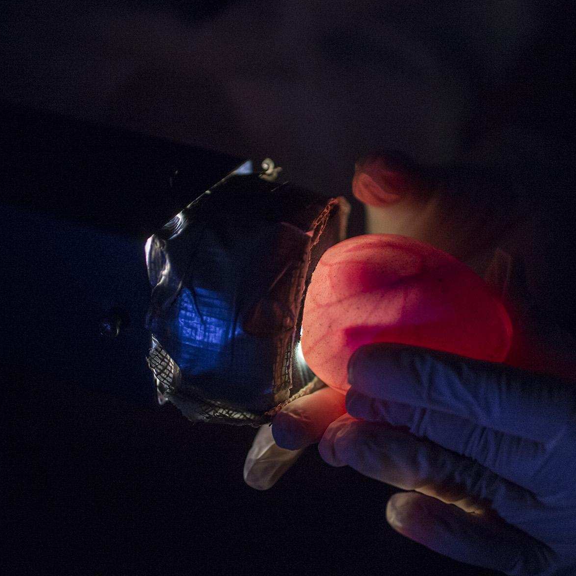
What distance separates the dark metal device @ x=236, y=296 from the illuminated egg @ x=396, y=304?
5.8 centimetres.
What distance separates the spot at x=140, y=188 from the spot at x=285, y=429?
11.2 centimetres.
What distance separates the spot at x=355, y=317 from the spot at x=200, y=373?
5.8 centimetres.
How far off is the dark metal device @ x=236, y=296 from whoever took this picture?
18.3 centimetres.
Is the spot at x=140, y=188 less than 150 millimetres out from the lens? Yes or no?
No.
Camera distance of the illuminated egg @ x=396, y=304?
20.6 centimetres.
